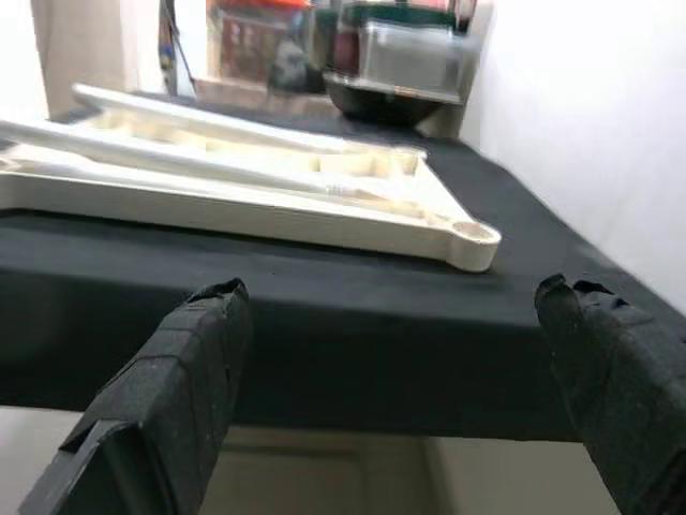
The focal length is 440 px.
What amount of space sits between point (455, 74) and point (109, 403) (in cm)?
119.3

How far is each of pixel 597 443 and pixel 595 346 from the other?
0.02 m

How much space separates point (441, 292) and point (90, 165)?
0.33 meters

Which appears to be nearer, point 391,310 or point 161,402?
point 161,402

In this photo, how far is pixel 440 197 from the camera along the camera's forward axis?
49.7 cm

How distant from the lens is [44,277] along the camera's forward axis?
0.943ft

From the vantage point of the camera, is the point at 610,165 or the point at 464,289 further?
the point at 610,165

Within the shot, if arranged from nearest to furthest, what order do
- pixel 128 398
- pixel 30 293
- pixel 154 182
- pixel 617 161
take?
pixel 128 398 → pixel 30 293 → pixel 154 182 → pixel 617 161

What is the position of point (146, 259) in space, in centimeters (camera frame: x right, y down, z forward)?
(-14.6, 0.3, 32.5)

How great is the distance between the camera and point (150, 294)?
29.1 cm

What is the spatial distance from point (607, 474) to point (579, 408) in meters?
0.01

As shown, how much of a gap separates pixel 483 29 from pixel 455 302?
95.4cm

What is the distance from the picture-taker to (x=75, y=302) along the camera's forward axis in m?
0.29

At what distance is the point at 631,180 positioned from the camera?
530mm

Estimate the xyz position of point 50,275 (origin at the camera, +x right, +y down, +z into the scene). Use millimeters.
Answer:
(-193, 13, 289)

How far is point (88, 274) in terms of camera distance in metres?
0.29

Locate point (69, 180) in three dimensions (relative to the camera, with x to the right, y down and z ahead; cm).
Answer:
(-23.7, -6.5, 37.7)

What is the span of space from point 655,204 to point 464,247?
0.26m

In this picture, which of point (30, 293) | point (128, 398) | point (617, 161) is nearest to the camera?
point (128, 398)

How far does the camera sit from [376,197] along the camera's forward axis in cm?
45.9

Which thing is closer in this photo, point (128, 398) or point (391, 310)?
point (128, 398)

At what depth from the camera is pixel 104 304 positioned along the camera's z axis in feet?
0.95

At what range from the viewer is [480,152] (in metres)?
0.98
